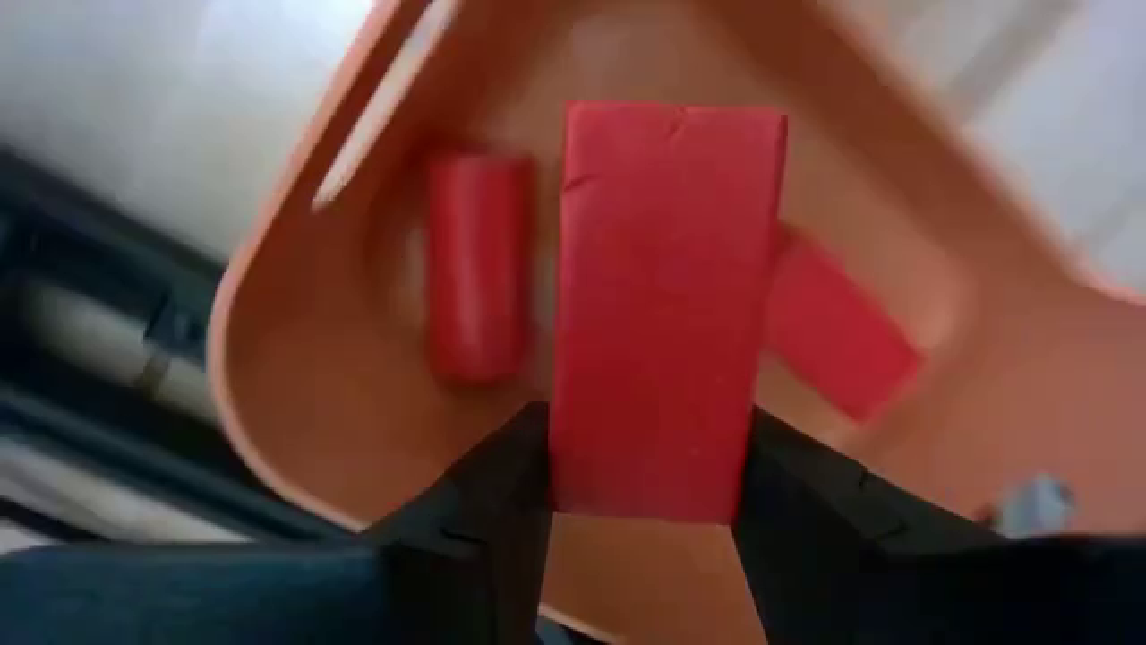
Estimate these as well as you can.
Would the red cylindrical block seen at <478, 181> go between two walls 4 cm apart?
(1) Yes (2) No
1
In this picture, how far from the camera is the red cylindrical block seen at <478, 181>?
(1) 24.2 cm (2) 8.7 cm (3) 14.5 cm
3
How long is the red cylindrical block seen at <478, 181> in actual size?
(1) 6.2 cm (2) 3.3 cm
1
